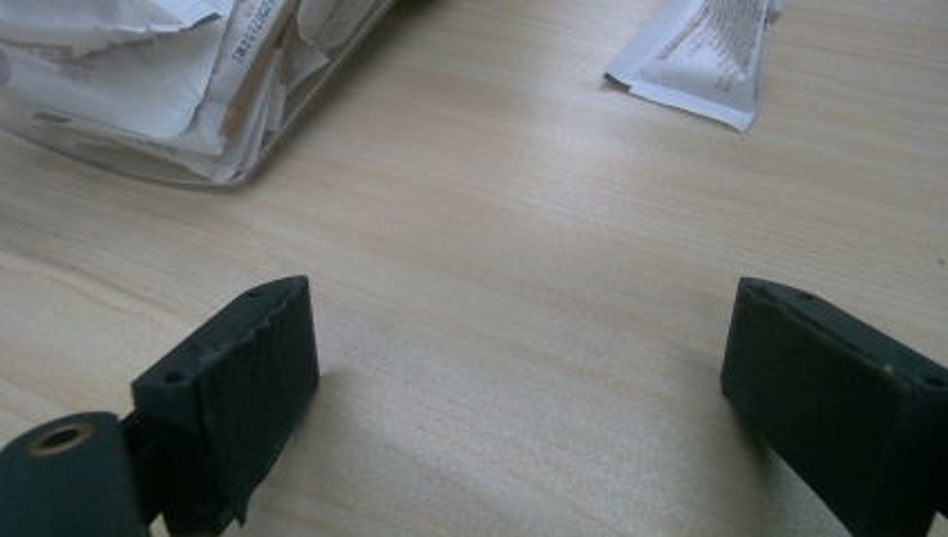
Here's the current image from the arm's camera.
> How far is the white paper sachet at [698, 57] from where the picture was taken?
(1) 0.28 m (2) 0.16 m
(2) 0.16 m
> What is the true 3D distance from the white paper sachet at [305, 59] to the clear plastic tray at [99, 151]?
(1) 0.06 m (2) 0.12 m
(1) 0.06 m
